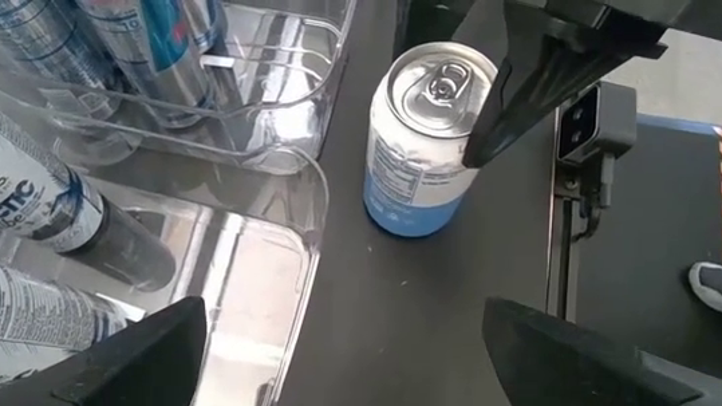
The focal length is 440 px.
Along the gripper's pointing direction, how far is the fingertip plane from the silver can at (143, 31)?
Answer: 7.2 in
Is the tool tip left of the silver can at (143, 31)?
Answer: no
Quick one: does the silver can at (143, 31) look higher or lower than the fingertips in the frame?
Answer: higher
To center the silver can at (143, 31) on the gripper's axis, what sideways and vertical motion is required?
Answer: left by 4.1 in, up by 3.4 in
